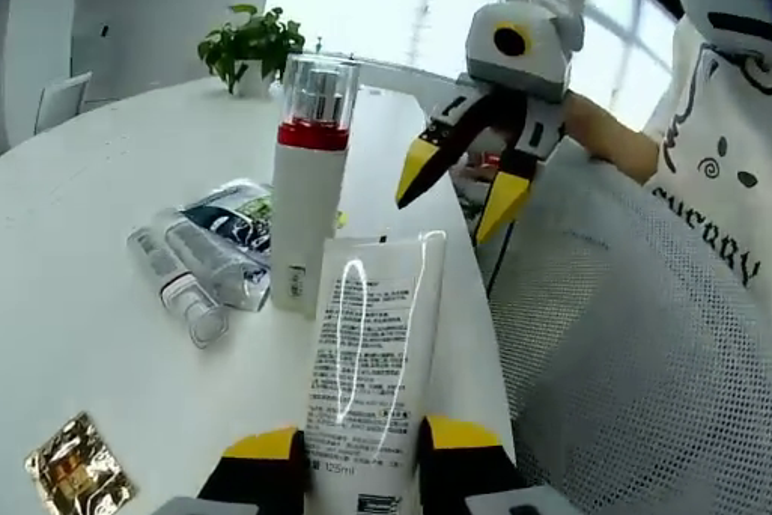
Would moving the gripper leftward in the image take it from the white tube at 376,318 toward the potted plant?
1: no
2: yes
2
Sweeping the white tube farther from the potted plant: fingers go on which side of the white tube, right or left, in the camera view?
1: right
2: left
2
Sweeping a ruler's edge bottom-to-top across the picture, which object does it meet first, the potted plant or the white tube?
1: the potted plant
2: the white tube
2
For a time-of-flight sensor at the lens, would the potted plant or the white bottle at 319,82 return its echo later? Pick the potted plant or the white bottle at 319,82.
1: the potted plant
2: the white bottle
1
